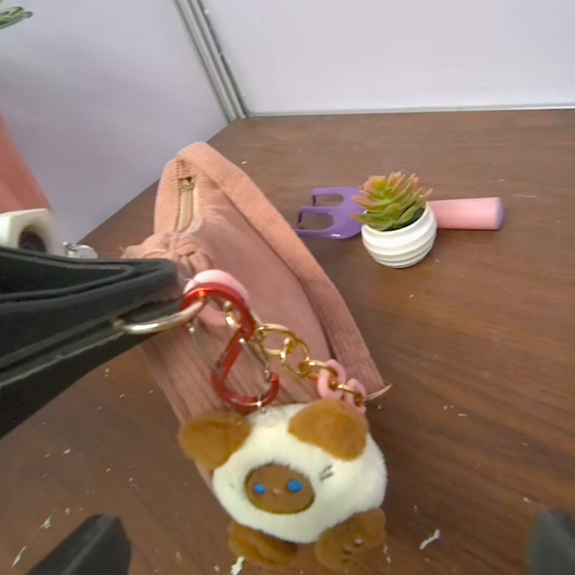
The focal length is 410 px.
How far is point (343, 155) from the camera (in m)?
0.588
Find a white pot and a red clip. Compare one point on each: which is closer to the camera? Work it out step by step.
White pot: at (397, 247), depth ≈ 35.4 cm
Red clip: at (244, 402), depth ≈ 15.7 cm
Compare the depths: 15.7 < 35.4
Closer: red clip
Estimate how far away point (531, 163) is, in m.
0.433
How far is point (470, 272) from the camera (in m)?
0.356
